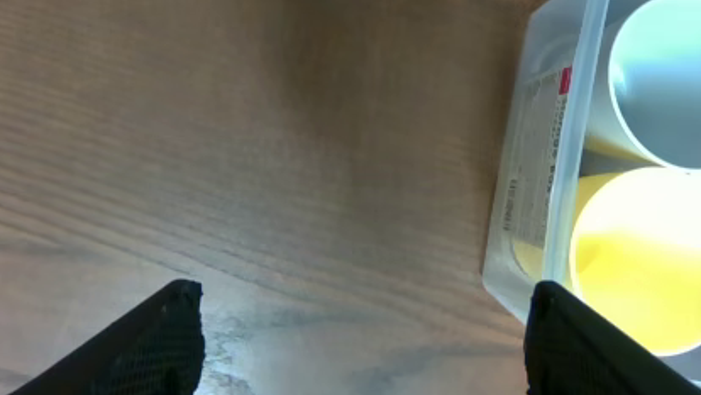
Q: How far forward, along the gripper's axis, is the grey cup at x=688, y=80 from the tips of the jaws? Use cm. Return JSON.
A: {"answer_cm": 16.7}
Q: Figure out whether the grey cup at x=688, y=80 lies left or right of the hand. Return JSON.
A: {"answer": "right"}
